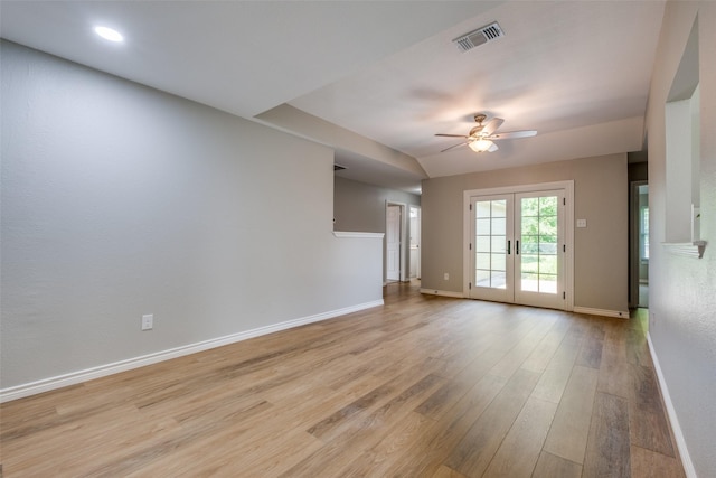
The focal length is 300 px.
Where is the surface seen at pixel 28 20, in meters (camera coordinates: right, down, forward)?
(-2.01, -1.33, 1.85)

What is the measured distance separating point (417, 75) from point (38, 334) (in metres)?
3.65

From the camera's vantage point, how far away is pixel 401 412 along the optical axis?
1.89 metres

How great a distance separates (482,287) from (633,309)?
2.26 metres

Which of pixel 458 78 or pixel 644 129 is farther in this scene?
pixel 644 129

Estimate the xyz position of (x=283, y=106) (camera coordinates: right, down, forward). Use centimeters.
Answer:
(-86, -153, 353)

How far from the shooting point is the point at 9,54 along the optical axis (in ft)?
6.71

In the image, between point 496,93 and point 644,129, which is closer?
point 496,93

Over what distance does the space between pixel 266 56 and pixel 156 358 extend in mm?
2669

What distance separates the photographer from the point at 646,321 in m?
4.10

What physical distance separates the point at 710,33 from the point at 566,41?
1.45 m

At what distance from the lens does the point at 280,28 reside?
1.92 meters

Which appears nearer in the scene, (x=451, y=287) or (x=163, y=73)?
(x=163, y=73)

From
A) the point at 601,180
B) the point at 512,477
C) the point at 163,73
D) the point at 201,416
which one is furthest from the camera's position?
the point at 601,180

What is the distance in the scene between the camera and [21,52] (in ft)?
6.84

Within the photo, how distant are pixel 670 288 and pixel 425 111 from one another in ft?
9.01

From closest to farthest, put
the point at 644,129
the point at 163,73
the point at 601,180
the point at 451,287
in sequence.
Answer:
1. the point at 163,73
2. the point at 644,129
3. the point at 601,180
4. the point at 451,287

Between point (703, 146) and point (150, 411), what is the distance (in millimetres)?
3139

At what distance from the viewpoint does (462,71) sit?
2.74 m

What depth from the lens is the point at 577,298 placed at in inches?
184

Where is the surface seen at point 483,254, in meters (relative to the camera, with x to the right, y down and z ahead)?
(2.32, 0.29, 5.60)

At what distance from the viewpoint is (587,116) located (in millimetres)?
3775

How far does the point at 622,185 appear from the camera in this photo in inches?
173
